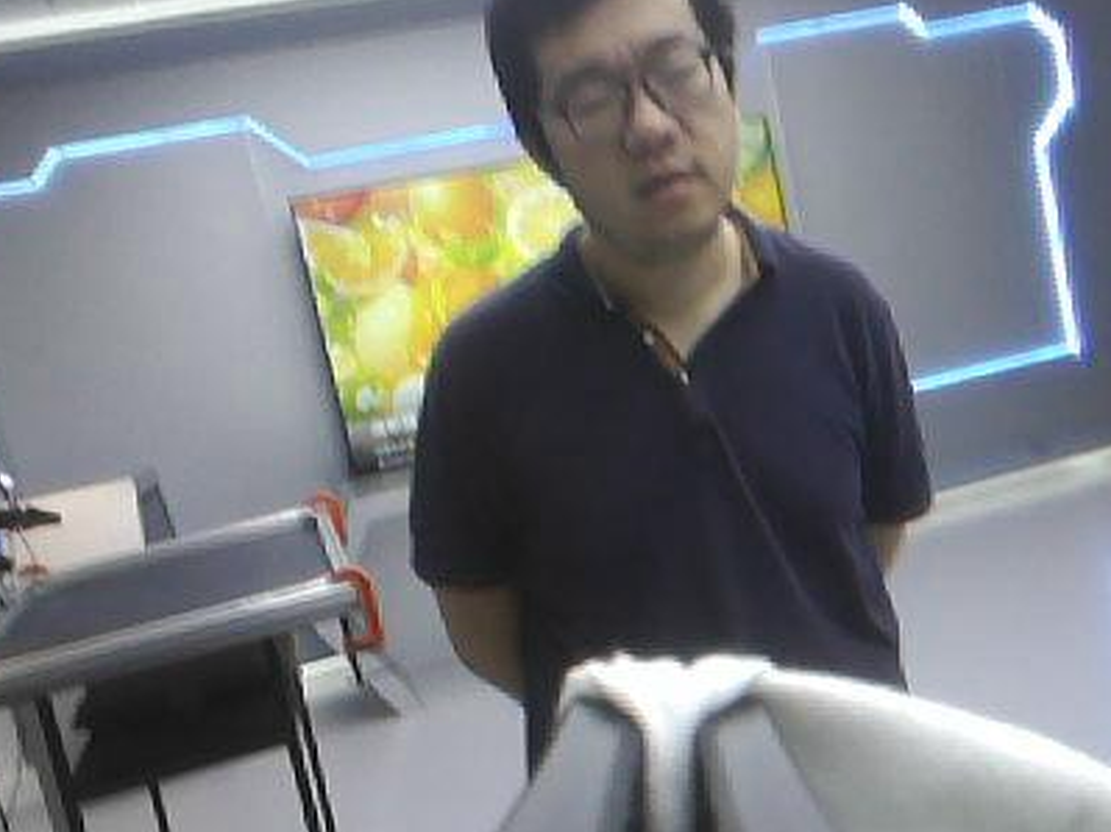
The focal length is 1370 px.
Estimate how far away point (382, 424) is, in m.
5.26
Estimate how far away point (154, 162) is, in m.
5.12
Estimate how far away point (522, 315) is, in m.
1.11
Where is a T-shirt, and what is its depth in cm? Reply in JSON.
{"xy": [664, 513], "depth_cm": 107.9}
